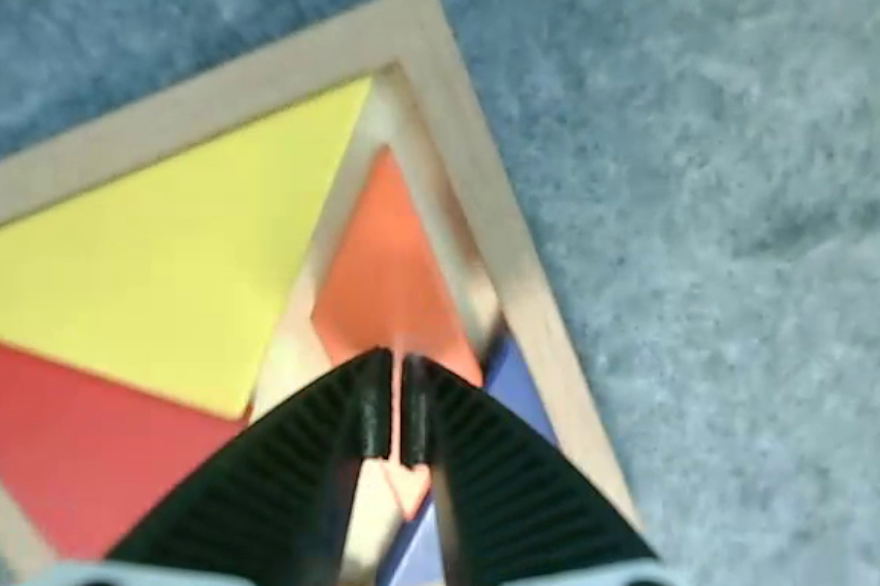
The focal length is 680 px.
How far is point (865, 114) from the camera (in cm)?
13.1
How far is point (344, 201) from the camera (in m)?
0.123
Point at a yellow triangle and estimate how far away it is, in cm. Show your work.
Location: (149, 282)
Edge pixels: (139, 171), (240, 413)
Size in pixels = √((240 − 139)² + (413 − 171)²) = 262 px
Physical size ≈ 4.8 cm
Distance = focal length × physical size / size in pixels = 680 × 4.8 / 262 = 12.5 cm
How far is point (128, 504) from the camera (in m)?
0.134
